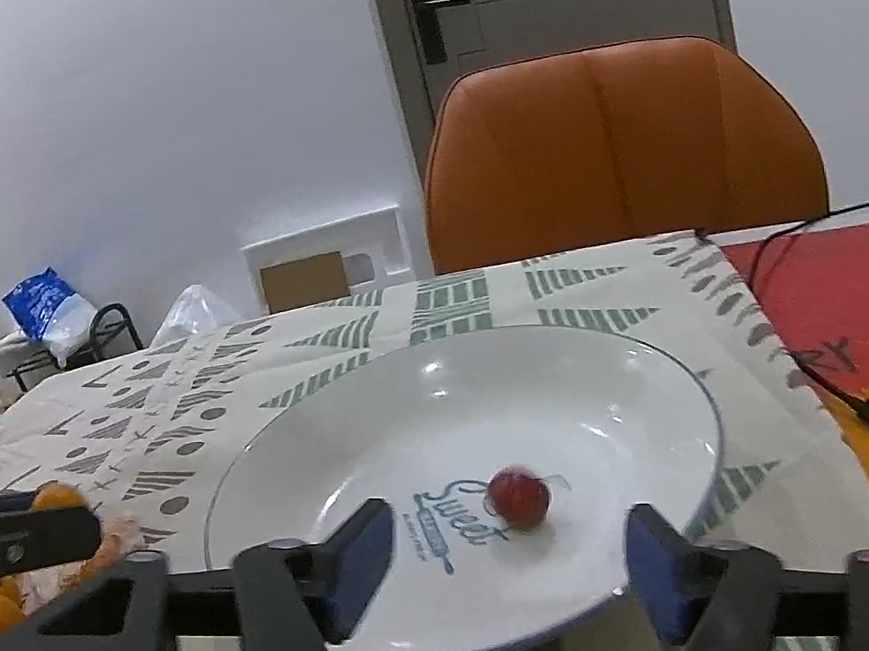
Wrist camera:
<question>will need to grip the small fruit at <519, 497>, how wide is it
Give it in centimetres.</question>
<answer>approximately 2.6 centimetres</answer>
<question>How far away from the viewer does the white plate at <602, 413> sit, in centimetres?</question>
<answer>approximately 29.7 centimetres</answer>
